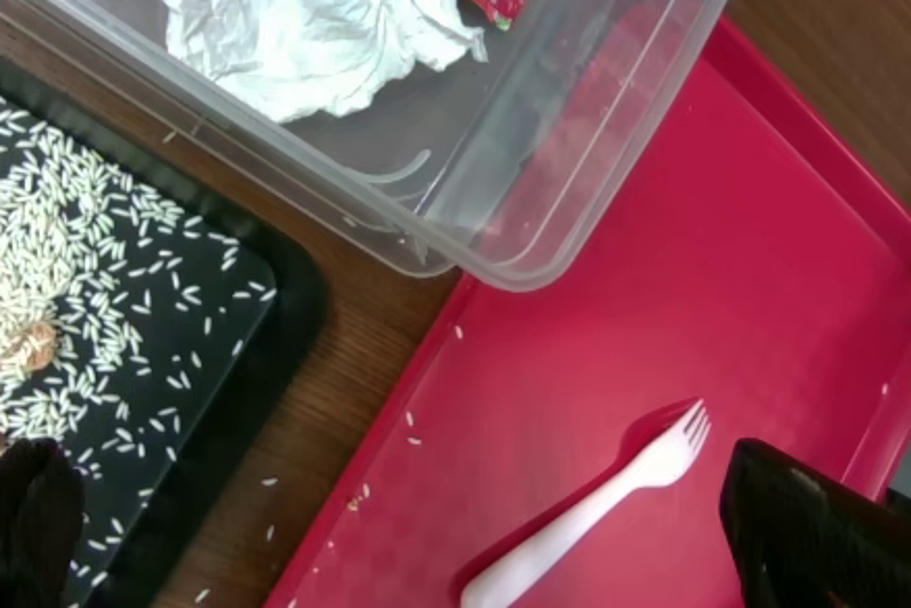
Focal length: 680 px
**Question:** Is the black tray at (256, 341) found on the right side of the jaws from the camera's view? Reply YES or NO.
**Answer:** NO.

**Question:** How deep is the black tray at (256, 341) relative to the fingertips, in the gripper's pointing direction? Give it in cm. Use a full sentence.
**Answer:** The forward offset of the black tray at (256, 341) from the gripper's fingertips along the approach axis is 14.9 cm.

